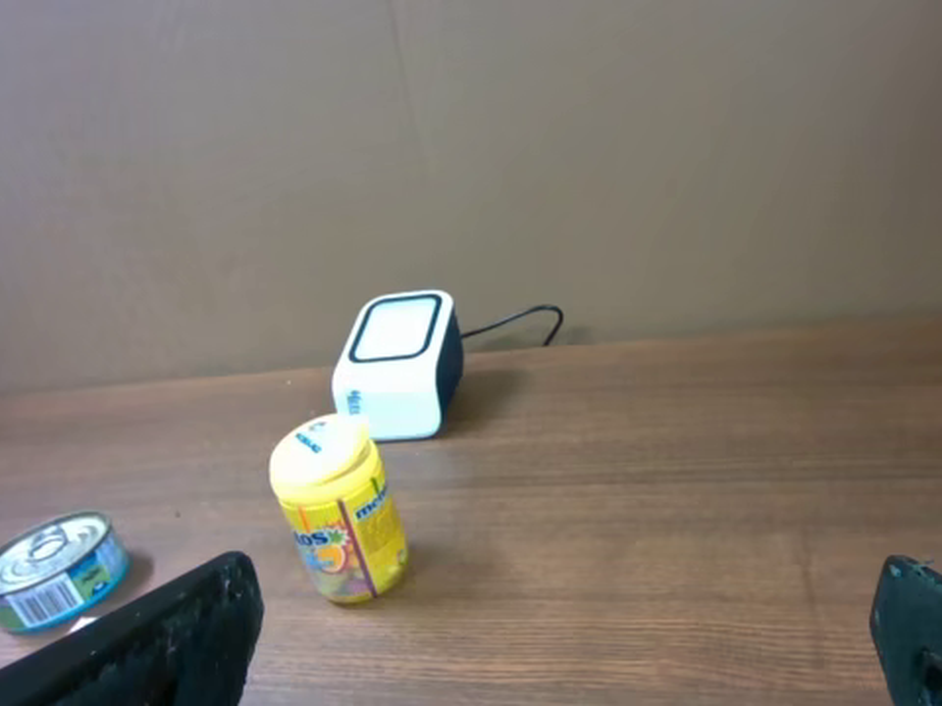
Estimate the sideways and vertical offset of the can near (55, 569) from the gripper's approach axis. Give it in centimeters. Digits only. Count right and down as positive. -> -30.6, 20.3
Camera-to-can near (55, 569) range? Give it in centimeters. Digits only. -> 37.6
